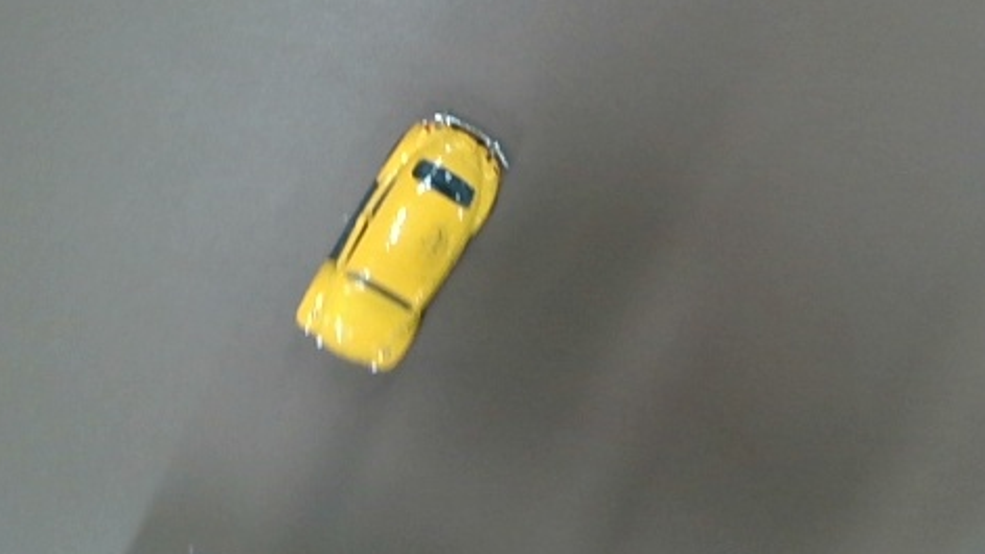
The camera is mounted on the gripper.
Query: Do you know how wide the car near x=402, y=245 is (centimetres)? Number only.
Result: 4.2
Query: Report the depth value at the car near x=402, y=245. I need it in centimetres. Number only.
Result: 31.8
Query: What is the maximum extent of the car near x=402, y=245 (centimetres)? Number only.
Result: 10.7
